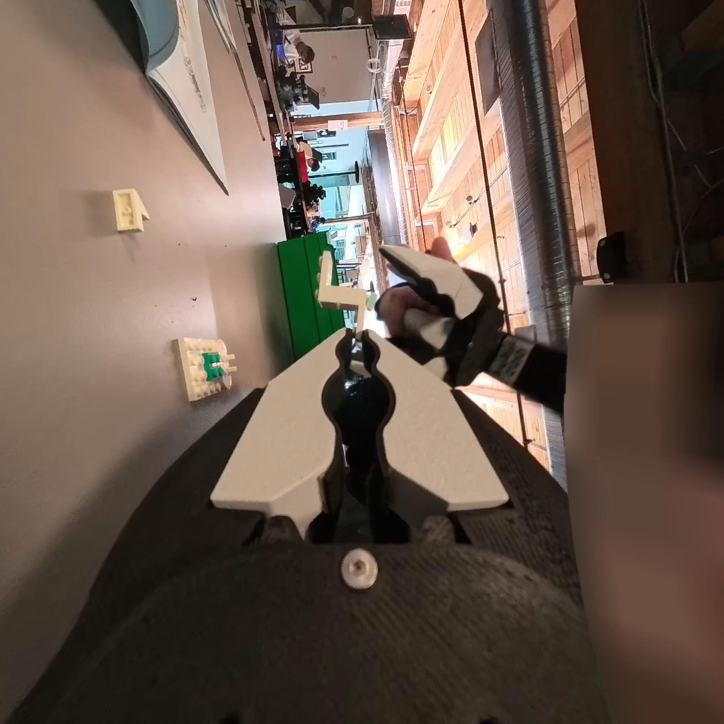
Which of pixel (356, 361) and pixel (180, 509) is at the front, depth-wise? Pixel (180, 509)
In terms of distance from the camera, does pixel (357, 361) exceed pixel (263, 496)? Yes
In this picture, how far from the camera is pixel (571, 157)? Approximately 109.5 inches
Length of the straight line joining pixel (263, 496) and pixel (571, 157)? Approximately 151.3 inches
